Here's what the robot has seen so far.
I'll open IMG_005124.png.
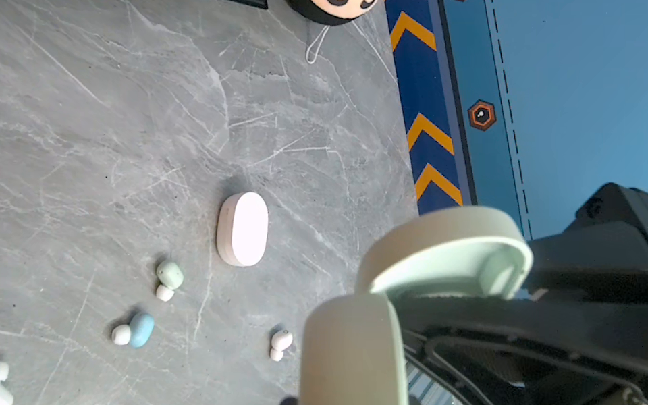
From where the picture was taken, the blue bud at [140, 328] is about 327 mm away.
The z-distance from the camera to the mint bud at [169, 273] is 347 mm.
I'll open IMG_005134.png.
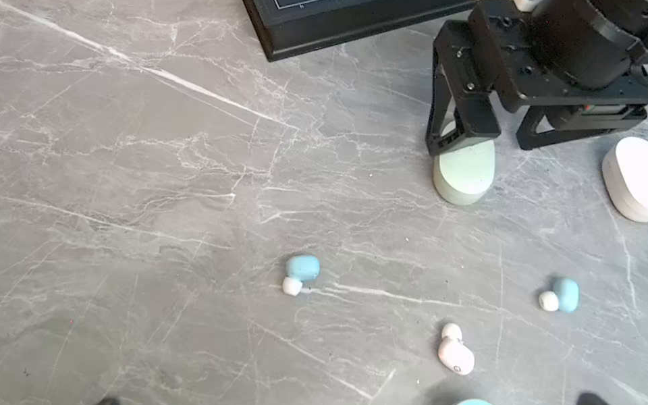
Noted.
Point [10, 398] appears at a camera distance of 267 mm.
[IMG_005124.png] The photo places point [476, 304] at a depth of 119 mm.
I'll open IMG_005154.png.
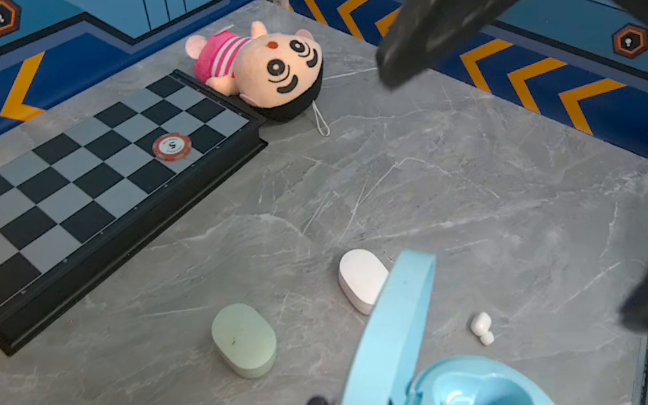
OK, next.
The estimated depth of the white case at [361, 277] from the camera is 425 mm.
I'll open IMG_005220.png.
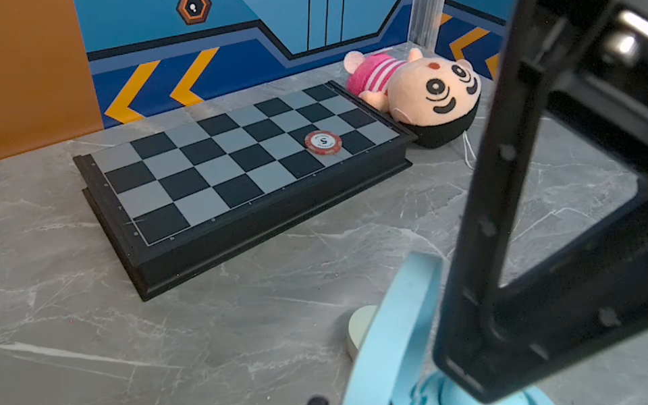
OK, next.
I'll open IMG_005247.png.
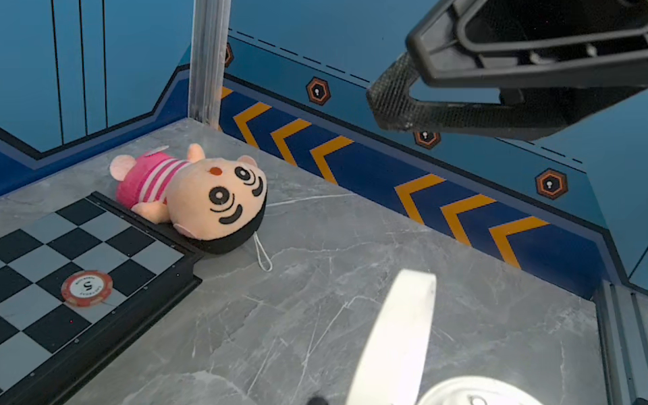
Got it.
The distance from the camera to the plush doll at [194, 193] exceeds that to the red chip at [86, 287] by 81 mm.
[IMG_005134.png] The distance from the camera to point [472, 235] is 320 mm.
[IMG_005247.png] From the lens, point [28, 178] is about 617 mm away.
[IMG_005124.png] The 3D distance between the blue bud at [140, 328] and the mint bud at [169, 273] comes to 39 mm.
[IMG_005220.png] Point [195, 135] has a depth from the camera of 486 mm.
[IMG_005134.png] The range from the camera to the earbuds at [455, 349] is 276 mm.
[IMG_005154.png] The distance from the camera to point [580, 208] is 523 mm.
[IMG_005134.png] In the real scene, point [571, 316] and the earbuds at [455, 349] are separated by 90 mm, point to point.
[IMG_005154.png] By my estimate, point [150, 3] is 684 mm from the camera.
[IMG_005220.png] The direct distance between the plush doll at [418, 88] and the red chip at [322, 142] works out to 133 mm.
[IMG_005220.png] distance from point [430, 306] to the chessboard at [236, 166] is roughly 369 mm
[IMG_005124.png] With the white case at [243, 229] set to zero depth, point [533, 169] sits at 289 mm.
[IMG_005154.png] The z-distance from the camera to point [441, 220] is 506 mm.
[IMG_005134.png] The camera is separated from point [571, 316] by 300 mm.
